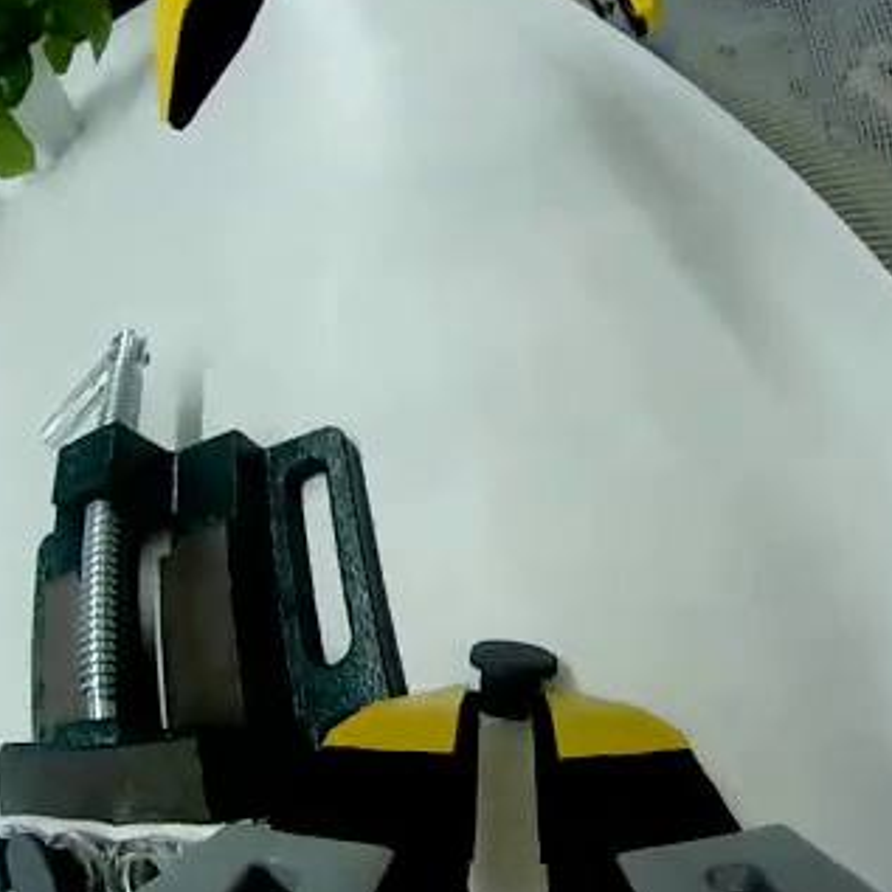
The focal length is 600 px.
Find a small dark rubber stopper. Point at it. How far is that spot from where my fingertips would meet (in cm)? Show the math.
Where the fingertips would meet: pixel (512, 715), depth ≈ 11.6 cm
Small dark rubber stopper: pixel (513, 668), depth ≈ 12.4 cm
Forward = object depth − fingertip depth = 12.4 − 11.6 = 0.8 cm
Right of the fingertips ≈ 0.0 cm
Down from the fingertips ≈ -0.8 cm
Total distance = √(forward² + right² + down²) = √(0.8² + 0.0² + (-0.8)²) = 1.1 cm
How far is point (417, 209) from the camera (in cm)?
22.8
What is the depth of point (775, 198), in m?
0.193
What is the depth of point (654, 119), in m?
0.231
